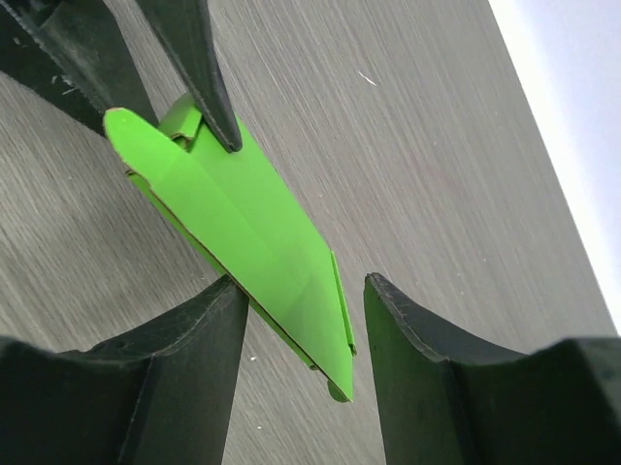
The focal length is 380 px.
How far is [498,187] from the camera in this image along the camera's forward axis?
49.8 cm

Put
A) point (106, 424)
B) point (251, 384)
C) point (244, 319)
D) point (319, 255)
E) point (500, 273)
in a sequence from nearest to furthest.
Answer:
1. point (106, 424)
2. point (244, 319)
3. point (319, 255)
4. point (251, 384)
5. point (500, 273)

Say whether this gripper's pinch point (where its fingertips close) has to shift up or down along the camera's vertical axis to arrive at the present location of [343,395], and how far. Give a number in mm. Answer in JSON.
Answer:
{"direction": "down", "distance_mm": 56}

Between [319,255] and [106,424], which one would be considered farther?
[319,255]

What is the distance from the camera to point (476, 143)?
48.5cm

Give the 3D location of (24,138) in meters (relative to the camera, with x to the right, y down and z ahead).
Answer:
(-0.168, -0.055, 0.220)

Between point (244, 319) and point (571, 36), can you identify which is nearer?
point (244, 319)

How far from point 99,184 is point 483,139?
0.45 metres

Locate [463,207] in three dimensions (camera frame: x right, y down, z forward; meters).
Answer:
(0.179, -0.029, 0.447)

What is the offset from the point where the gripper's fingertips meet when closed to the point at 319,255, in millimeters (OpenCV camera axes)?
(7, -5, 57)

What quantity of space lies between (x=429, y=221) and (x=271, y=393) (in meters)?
0.24

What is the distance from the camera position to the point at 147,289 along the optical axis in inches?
9.67

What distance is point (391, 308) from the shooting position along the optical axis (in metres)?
0.10

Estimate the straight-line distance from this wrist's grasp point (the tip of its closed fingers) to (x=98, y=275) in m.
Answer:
0.15

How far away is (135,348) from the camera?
71 millimetres

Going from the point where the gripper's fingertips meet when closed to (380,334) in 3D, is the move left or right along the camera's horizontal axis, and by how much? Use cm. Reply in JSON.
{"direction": "right", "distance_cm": 2.3}

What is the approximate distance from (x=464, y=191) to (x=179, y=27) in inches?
15.89

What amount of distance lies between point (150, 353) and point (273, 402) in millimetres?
239

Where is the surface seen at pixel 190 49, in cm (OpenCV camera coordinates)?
(-4.0, -5.9, 12.3)

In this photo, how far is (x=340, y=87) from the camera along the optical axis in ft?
1.20

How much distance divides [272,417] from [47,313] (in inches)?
6.52

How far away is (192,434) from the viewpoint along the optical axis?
80 millimetres

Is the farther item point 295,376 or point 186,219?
point 295,376

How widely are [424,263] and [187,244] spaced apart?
24.4 centimetres

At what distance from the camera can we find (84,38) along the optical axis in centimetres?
12.7

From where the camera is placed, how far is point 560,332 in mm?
537

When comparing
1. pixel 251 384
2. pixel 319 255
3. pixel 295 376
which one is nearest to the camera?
pixel 319 255
